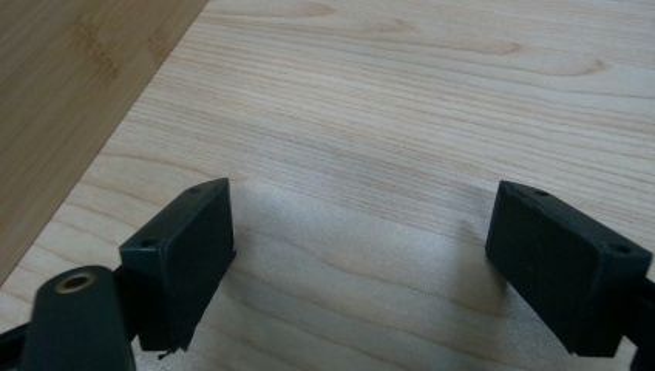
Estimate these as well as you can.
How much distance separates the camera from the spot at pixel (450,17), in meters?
0.153 m.
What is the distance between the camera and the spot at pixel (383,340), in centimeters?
9.2 cm.
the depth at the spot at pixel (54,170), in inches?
4.1 in.
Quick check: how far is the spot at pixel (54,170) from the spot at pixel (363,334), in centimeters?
10.7 cm.
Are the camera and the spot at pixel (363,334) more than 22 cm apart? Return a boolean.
False
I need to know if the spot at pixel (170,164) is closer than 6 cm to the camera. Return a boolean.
False
